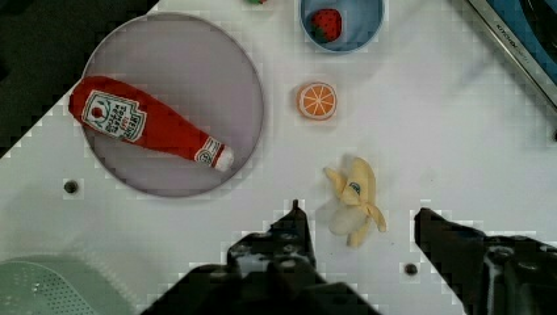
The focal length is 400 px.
The camera depth at the grey plate at (x=197, y=64) is 57.2 centimeters.
Seen from the camera, the banana at (x=355, y=196) lies at a depth of 54.4 centimeters.
Between the blue bowl at (x=342, y=22) and the surface at (x=461, y=236), the one more in the foreground is the surface at (x=461, y=236).
The distance from the red ketchup bottle at (x=147, y=129) to the banana at (x=355, y=196) is 28.3 centimeters.
Between the surface at (x=502, y=80) and the surface at (x=523, y=281), the more distant from the lens is the surface at (x=502, y=80).
The z-distance from the camera to the white table at (x=460, y=131) is 56.2 centimeters.
